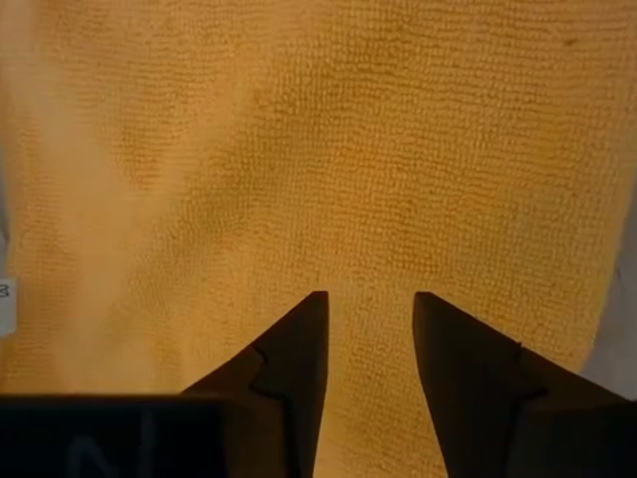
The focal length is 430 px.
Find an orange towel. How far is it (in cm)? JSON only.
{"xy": [310, 171], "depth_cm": 13.1}
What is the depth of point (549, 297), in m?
0.120
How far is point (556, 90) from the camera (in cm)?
11.1
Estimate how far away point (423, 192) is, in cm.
12.4
